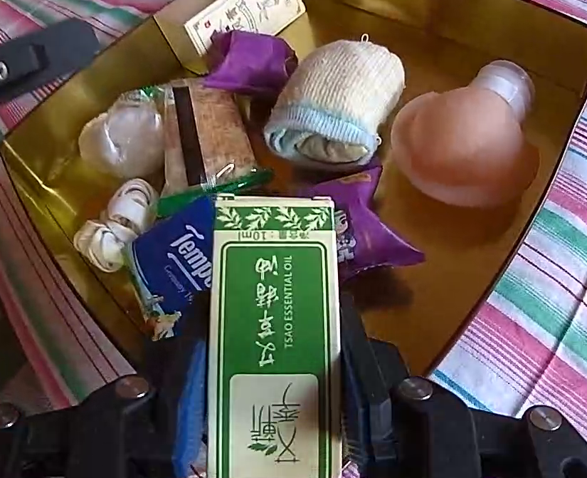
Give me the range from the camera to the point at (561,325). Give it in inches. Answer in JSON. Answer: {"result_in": 6.8}
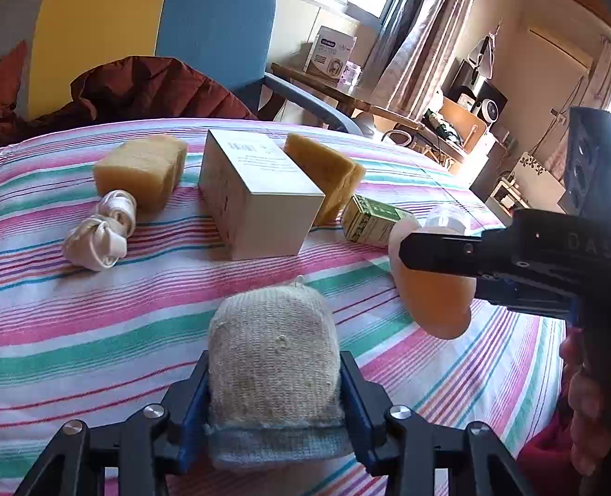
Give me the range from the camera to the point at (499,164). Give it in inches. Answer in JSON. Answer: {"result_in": 84.8}
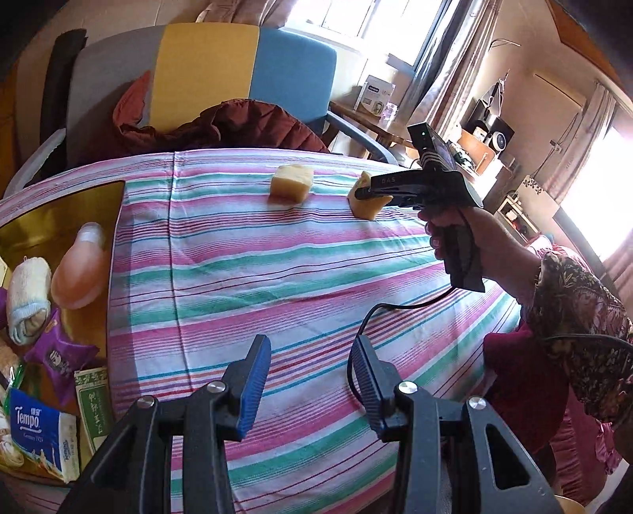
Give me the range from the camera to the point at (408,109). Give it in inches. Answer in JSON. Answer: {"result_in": 52.8}
